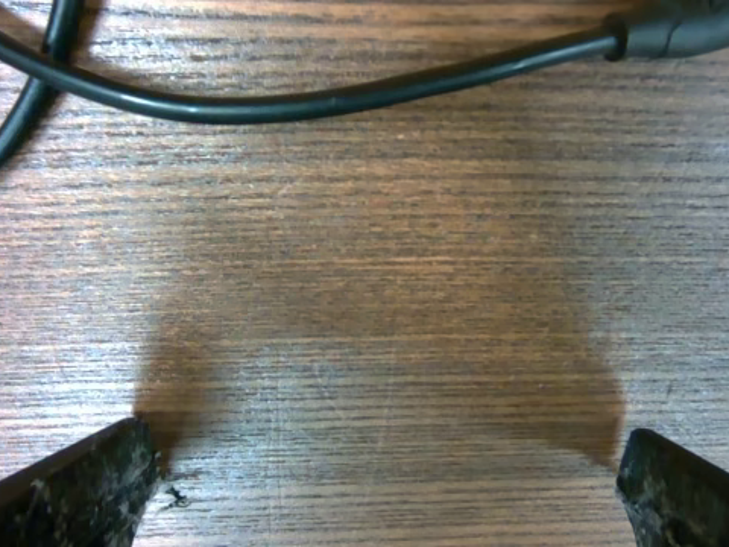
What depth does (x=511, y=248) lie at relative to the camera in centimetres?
8.4

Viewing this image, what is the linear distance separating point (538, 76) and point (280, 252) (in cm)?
5.0

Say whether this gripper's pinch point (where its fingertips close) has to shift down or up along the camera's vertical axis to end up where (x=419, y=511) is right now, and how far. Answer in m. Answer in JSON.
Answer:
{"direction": "down", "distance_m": 0.017}

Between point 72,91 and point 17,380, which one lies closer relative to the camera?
point 72,91

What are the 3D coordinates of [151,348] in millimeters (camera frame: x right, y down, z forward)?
(-39, 14, 93)

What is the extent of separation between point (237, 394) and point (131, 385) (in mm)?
20

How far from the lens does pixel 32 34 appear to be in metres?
0.075

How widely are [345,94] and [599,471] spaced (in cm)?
9.0

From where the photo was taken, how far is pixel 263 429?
3.89 inches

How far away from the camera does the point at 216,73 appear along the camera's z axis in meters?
0.076

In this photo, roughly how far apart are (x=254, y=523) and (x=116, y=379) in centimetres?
4.3

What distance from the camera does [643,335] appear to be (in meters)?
0.089

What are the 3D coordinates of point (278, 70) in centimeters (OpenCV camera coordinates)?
(-1.3, -3.1, 7.6)

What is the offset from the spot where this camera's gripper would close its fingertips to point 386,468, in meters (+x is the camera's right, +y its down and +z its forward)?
(0.000, 0.006, 0.006)

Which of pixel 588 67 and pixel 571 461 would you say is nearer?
pixel 588 67

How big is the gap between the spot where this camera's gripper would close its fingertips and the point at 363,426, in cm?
0.7

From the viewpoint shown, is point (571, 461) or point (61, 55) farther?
point (571, 461)

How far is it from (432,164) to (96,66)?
5.3 cm

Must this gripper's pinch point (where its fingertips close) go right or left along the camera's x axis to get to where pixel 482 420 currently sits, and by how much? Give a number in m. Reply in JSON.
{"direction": "right", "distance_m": 0.019}

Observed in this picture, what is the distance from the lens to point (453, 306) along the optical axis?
8.8 cm

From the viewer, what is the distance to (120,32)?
0.245 feet

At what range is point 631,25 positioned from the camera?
0.067 meters

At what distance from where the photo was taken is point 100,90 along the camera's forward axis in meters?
0.074

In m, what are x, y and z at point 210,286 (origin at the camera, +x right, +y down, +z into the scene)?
(-0.027, 0.002, 0.088)
